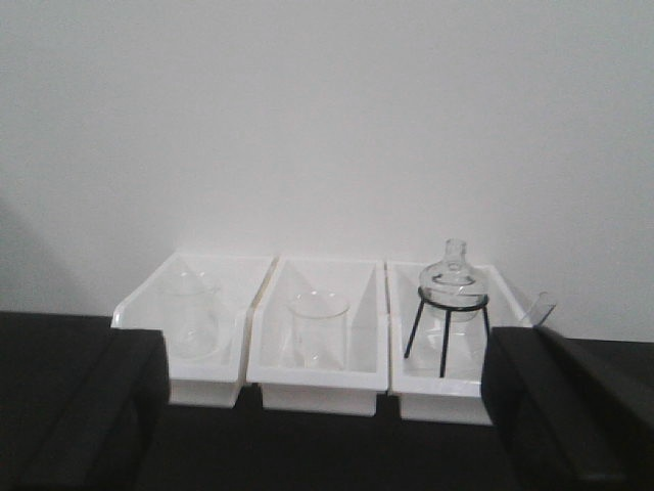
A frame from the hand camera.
Operator: What is the direct line distance between point (181, 366) and the black tripod at (446, 340)? Measure in cm. Round it. Return JSON.
Robot: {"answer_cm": 29}
Operator: How much farther away does point (55, 284) sit than the black tripod at (446, 340)? Measure in cm. Round it. Return JSON.
Robot: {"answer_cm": 23}
Operator: Identify the one closer to the camera: point (181, 366) or point (290, 206). Return JSON.
Robot: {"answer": "point (181, 366)"}
Operator: Estimate depth: point (105, 469). Measure in cm. Round it. Return JSON.
Robot: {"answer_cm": 8}
Operator: Is point (504, 355) located more distant from the camera compared to point (326, 271)? Return JSON.
Robot: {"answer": false}
Operator: Tell me how far into the scene point (420, 45) sits, measured from the camera. Measure in cm. Round it. Return JSON.
Robot: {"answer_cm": 65}
